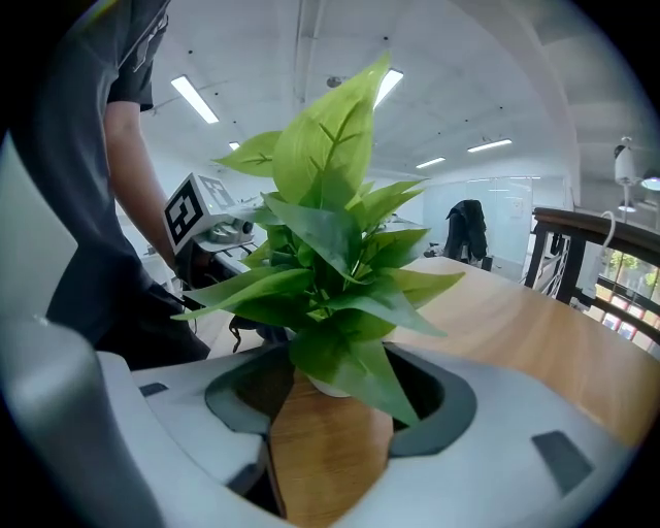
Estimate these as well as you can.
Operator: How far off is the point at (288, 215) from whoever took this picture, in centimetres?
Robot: 8.0 cm
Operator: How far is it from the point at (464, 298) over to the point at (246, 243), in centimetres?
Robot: 45.7 cm
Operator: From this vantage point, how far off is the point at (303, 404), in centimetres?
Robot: 12.8 cm
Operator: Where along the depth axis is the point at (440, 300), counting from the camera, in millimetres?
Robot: 305 mm
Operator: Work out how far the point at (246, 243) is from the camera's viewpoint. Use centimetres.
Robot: 19.5 cm
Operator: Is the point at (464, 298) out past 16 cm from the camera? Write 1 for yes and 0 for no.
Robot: 1
